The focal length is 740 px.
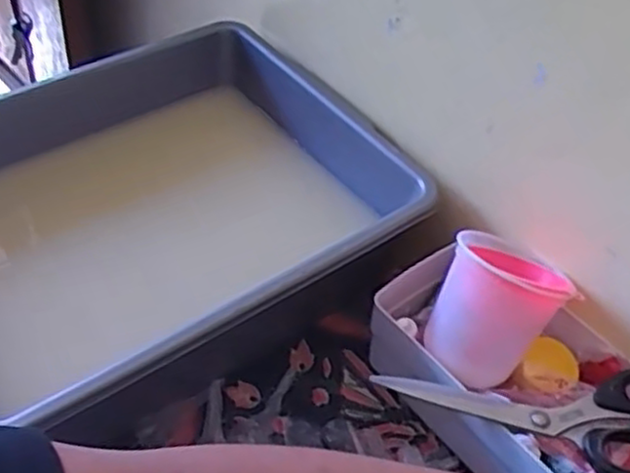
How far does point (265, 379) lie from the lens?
1.943ft

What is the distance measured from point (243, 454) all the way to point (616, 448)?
272 mm

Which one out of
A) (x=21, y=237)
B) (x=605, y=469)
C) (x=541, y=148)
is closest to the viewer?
(x=605, y=469)

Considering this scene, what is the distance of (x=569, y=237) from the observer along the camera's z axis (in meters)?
0.54

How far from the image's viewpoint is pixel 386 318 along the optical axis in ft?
1.84

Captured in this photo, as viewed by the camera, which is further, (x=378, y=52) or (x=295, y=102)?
(x=295, y=102)

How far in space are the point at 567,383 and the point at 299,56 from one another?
1.221 ft

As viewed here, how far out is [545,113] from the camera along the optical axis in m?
0.53

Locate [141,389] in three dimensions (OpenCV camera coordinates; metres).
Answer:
(-0.134, 0.118, 0.568)

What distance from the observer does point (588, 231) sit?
0.53 metres

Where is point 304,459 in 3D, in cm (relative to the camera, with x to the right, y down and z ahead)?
(-0.5, 10.7, 35.7)

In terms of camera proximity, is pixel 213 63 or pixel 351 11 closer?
pixel 351 11

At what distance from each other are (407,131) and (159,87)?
0.802ft

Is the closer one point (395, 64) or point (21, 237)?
point (395, 64)

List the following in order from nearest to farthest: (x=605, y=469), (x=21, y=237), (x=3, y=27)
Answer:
(x=605, y=469) < (x=21, y=237) < (x=3, y=27)

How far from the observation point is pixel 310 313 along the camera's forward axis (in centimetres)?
61.6

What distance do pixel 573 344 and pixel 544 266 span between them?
0.06 m

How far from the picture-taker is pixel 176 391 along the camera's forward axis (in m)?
0.57

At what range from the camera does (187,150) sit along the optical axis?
71.2cm

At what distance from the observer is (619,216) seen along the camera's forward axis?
50.1cm

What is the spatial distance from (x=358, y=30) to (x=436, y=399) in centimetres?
30.5

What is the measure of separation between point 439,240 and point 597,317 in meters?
0.13

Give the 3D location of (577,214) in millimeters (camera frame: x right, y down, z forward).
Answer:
(184, -16, 532)
